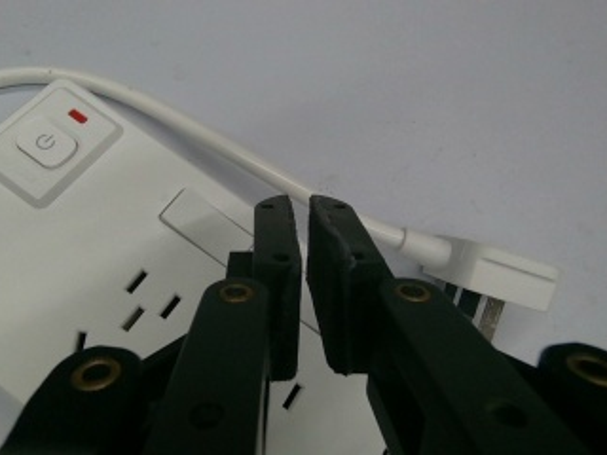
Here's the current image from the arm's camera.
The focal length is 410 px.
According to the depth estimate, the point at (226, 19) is 0.193 m from the camera.
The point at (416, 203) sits 0.176 m from the camera.
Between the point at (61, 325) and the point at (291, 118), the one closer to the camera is the point at (61, 325).
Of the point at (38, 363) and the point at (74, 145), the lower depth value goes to the point at (38, 363).
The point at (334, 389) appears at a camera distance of 0.121 m.
